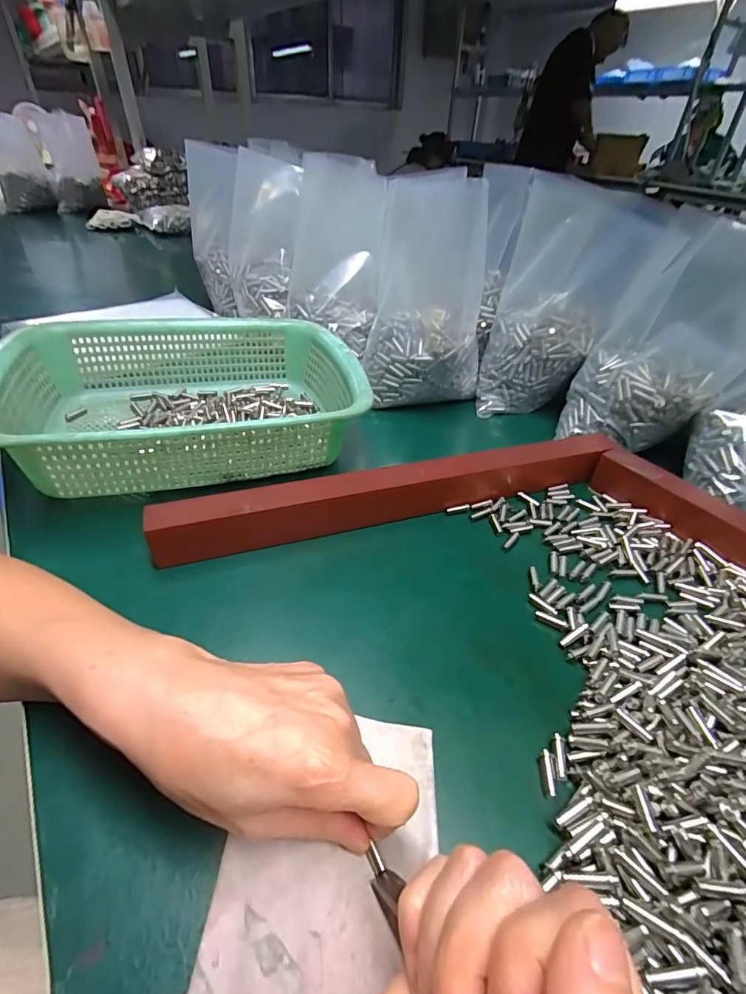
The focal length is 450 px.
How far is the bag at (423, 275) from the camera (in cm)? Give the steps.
Opposite edges: (434, 171), (419, 405)
Physical size: about 26.0 cm
Size in pixels = sqrt((434 - 419)^2 + (405 - 171)^2) = 234 px
Distance from the camera = focal length * physical size / size in pixels = 450 * 26.0 / 234 = 50.0 cm
